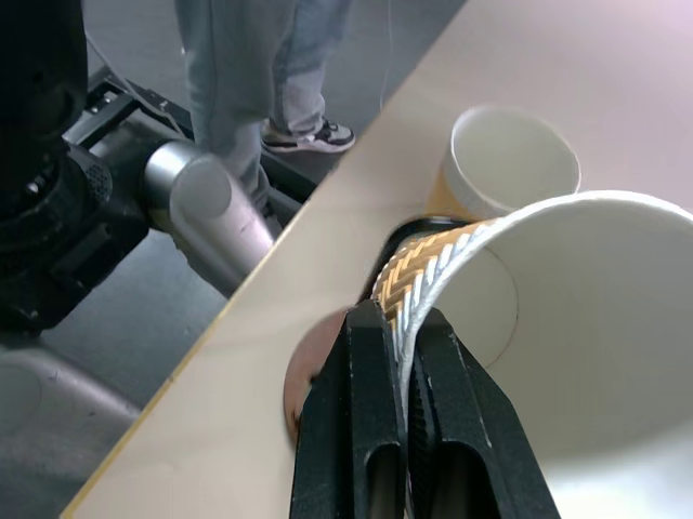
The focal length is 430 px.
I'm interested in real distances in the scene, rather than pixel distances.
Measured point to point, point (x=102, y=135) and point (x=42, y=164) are 33.5 in apart.
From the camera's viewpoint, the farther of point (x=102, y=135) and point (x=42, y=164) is point (x=102, y=135).
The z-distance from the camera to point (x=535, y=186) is 9.9 in.
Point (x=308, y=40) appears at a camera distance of 31.6 in.
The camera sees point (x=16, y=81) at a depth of 8.0 in.
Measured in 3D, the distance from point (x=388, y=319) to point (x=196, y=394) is 7.4 in.
